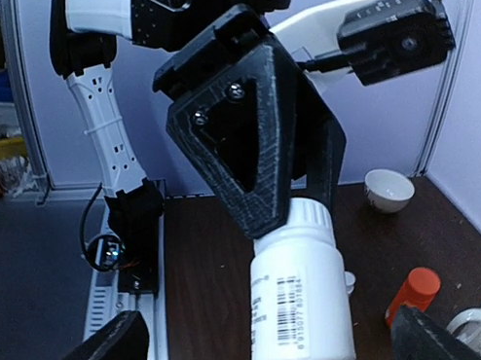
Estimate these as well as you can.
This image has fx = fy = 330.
Prompt: If a radar at the camera scanned the scene, which of the orange bottle at 421,286 or the white bottle at 302,327 would give the longer echo delay?
1) the orange bottle
2) the white bottle
Response: 1

Prompt: To tow the orange bottle at 421,286 over to the white bottle at 302,327, which way should the robot drag it, right or left?
1) left
2) right
Response: 1

Prompt: If you cropped inward from the left edge of this photo, which would be cut off first, the orange bottle at 421,286 or the white bottle at 302,327?
1) the orange bottle
2) the white bottle
Response: 2

Prompt: If the gripper always grabs whichever remaining object is closest to the camera, would it grab the orange bottle at 421,286 later than the white bottle at 302,327?
1) no
2) yes
Response: 2

